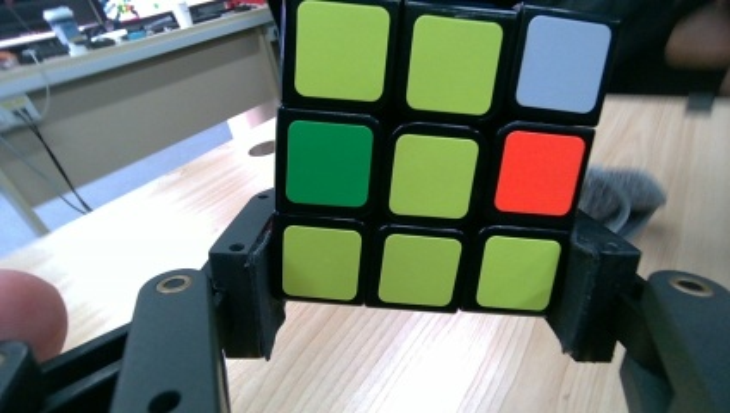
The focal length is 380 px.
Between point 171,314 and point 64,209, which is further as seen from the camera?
point 64,209

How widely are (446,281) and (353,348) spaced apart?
0.15 m

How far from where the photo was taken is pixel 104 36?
4.823 feet

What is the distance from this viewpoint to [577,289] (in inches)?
3.03

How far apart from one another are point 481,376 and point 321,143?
16.5 cm

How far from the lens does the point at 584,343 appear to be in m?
0.08

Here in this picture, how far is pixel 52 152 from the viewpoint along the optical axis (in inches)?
48.23

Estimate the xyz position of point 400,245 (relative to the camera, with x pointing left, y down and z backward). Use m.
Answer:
(-0.008, 0.008, -0.080)

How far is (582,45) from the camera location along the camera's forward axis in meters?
0.07

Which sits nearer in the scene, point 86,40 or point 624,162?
point 624,162

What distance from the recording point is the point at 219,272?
74mm

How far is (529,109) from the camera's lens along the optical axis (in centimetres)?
7.2

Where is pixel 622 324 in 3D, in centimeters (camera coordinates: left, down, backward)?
(-5.1, 2.4, -7.4)

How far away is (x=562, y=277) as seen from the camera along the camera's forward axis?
3.21 inches

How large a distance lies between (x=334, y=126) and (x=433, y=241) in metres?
0.03

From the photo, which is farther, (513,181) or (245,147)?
(245,147)

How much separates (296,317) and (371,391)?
0.07 m
